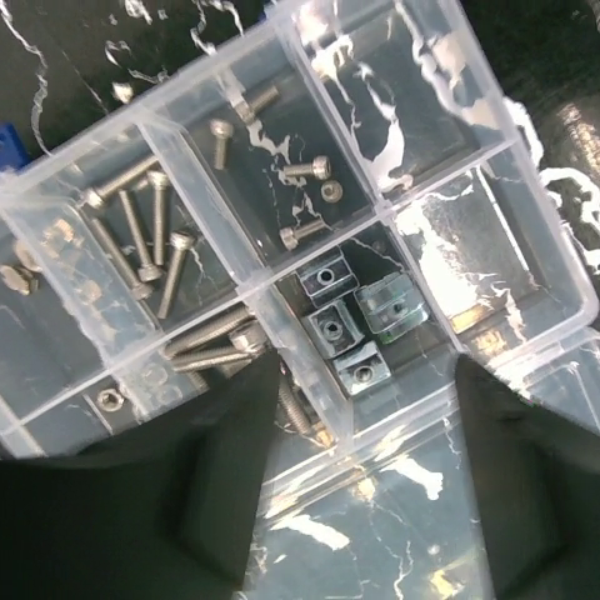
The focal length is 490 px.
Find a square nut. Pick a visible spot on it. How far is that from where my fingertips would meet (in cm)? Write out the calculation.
Where the fingertips would meet: pixel (368, 367), depth ~ 14.9 cm
Square nut: pixel (331, 328), depth ~ 19.2 cm
Ahead = object depth - fingertip depth = 19.2 - 14.9 = 4.3 cm
Right of the fingertips ~ -1.5 cm
Down from the fingertips ~ -1.0 cm
Total distance = sqrt(ahead**2 + right**2 + down**2) = sqrt(4.3**2 + (-1.5)**2 + (-1.0)**2) = 4.7 cm
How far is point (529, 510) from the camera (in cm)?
7.9
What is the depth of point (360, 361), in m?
0.20
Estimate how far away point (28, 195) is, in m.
0.16
